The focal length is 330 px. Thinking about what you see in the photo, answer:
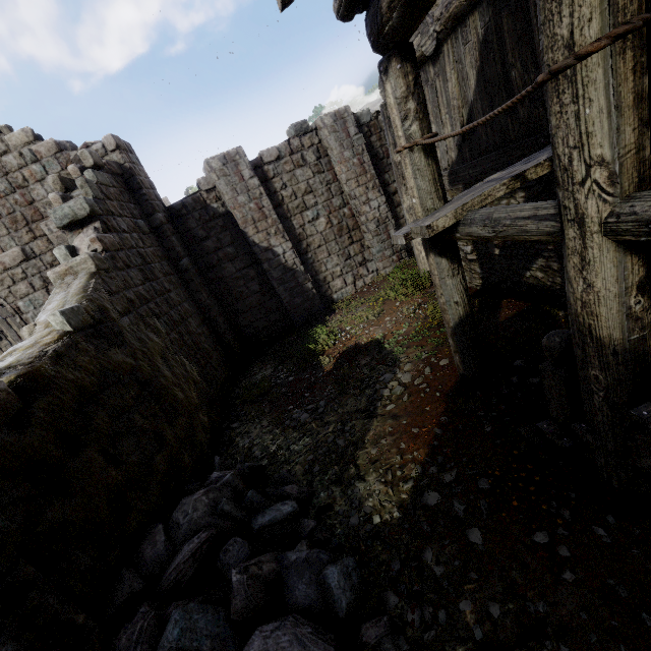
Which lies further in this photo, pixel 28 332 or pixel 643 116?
pixel 28 332

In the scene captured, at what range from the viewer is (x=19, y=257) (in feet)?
30.8

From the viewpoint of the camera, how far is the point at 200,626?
299 centimetres

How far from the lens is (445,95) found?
6.22m

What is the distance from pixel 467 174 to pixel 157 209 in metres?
8.45

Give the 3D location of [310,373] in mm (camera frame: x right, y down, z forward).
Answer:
(-372, 1219, 8211)

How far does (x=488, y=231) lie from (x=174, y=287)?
27.4 feet

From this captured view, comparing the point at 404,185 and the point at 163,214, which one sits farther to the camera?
the point at 163,214

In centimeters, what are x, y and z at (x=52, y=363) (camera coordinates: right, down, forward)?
(-343, 48, 408)

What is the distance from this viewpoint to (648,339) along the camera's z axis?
7.30ft

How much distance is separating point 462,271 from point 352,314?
5890 mm

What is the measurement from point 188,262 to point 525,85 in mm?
9117

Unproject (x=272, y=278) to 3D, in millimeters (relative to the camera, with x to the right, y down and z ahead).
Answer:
(-1926, -1706, 11742)

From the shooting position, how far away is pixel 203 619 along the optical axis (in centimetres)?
304

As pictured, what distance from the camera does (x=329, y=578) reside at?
3.07 metres

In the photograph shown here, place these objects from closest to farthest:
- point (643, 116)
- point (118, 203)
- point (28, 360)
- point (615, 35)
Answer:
point (615, 35) < point (643, 116) < point (28, 360) < point (118, 203)

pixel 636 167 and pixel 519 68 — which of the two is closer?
pixel 636 167

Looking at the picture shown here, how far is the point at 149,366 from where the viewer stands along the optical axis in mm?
6062

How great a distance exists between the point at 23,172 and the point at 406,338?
1117 centimetres

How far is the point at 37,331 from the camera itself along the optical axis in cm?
470

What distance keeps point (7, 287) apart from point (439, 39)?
12.6 m

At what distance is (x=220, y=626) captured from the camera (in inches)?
119

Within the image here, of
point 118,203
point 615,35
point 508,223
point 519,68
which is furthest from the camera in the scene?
point 118,203
